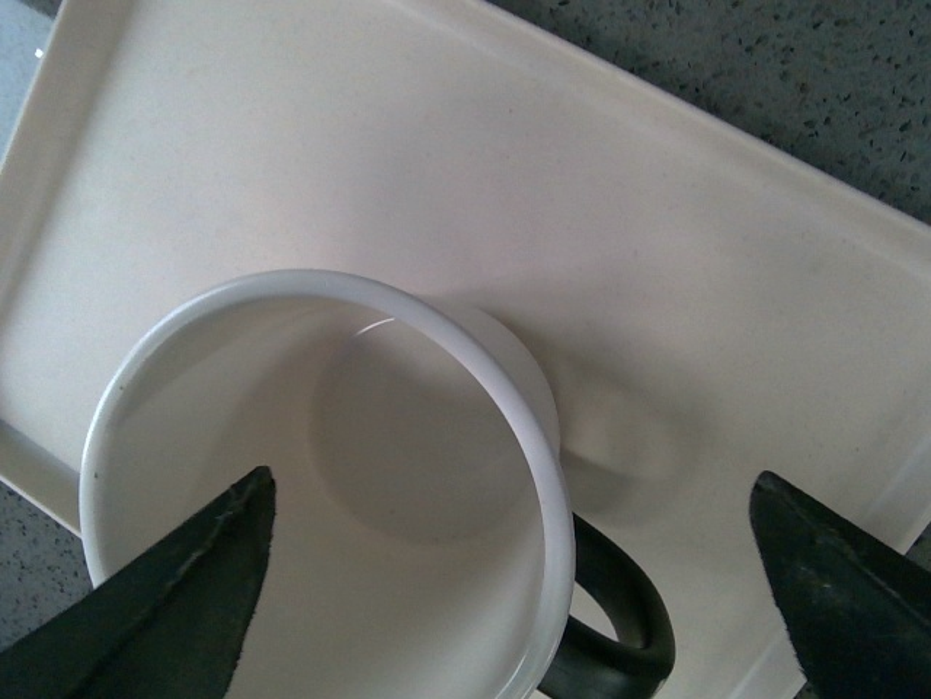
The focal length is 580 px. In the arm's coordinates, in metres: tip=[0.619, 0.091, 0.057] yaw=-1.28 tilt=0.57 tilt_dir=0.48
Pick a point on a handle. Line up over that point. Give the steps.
Handle: pixel (592, 666)
Going straight down, the gripper lands at: (511, 486)
Error right in the picture ≈ 0.016 m
Error up in the picture ≈ -0.035 m
Picture right, in the arm's axes = (cos(yaw), sin(yaw)) = (cos(-1.28), sin(-1.28)) = (0.287, -0.958)
Picture up, in the arm's axes = (-sin(yaw), cos(yaw)) = (0.958, 0.287)
Move = error right × picture right + error up × picture up = 0.016 × (0.287, -0.958) + (-0.035) × (0.958, 0.287) = (-0.029, -0.025) m
Target = tip + move = (0.619, 0.091) + (-0.029, -0.025) = (0.590, 0.066) m
Distance to move = √((-0.029)² + (-0.025)²) = 0.038 m
Lined up already (within 0.02 m)? 0.038 ≥ 0.02, so no
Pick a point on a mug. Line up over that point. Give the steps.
Mug: pixel (431, 552)
Going straight down, the gripper lands at: (511, 486)
Error right in the picture ≈ -0.028 m
Error up in the picture ≈ -0.038 m
Picture right, in the arm's axes = (cos(yaw), sin(yaw)) = (cos(-1.28), sin(-1.28)) = (0.287, -0.958)
Picture up, in the arm's axes = (-sin(yaw), cos(yaw)) = (0.958, 0.287)
Move = error right × picture right + error up × picture up = -0.028 × (0.287, -0.958) + (-0.038) × (0.958, 0.287) = (-0.044, 0.016) m
Target = tip + move = (0.619, 0.091) + (-0.044, 0.016) = (0.575, 0.107) m
Distance to move = √((-0.044)² + 0.016²) = 0.047 m
Lined up already (within 0.02 m)? 0.047 ≥ 0.02, so no
